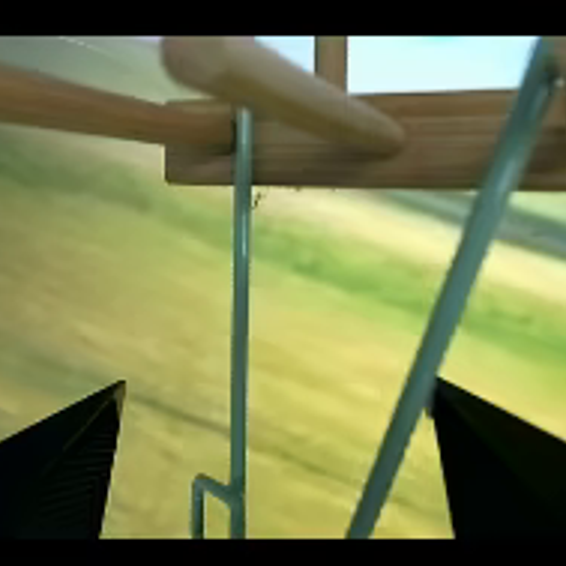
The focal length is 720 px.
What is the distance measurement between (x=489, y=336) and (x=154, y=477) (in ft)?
0.426

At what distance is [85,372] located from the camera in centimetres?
26.9

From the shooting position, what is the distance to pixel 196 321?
0.251m

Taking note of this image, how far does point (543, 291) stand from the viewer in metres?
0.212

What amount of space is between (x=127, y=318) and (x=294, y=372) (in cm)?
6.6

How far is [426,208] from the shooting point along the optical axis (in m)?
0.223

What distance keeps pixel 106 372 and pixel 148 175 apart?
75mm

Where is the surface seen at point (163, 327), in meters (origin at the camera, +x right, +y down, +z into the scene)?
(-0.043, 0.016, 0.255)

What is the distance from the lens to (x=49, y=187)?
0.270 metres

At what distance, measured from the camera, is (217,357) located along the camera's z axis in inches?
9.82

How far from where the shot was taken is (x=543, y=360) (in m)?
0.213

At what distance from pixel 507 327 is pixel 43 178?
0.175 meters

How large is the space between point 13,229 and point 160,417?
0.310 feet

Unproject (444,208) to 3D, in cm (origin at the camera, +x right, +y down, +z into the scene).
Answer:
(4.9, -2.3, 22.1)

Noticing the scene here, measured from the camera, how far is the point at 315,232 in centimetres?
23.6

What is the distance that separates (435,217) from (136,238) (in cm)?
10.6

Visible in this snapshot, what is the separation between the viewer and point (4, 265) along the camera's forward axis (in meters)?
0.279

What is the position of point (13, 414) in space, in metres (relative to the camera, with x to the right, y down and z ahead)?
(-0.108, 0.053, 0.283)
